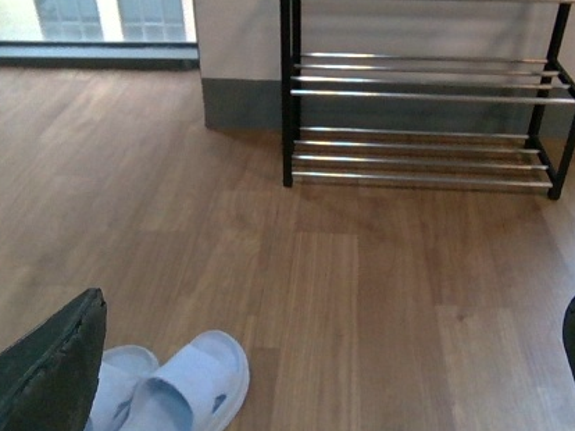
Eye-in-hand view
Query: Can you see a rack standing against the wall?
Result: Yes, there is a rack standing by the wall.
Query: 2 metres — is pixel (221, 256) closer than that to the camera? Write 1 for yes and 0 for no.
Result: 1
Query: For this image, determine the depth of pixel (109, 348).
Result: 0.724 metres.
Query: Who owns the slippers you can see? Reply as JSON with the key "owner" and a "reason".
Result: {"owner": null, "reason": "I can't tell who owns the slippers from the photo."}
Query: Would you say pixel (93, 120) is behind pixel (429, 402), depth-wise, from the camera's view? Write 1 for yes and 0 for no.
Result: 1
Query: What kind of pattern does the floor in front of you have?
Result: Wood-grain planks
Query: Where along the depth axis is the slippers at (172, 415), counting from the camera?
Result: 0.631 metres.
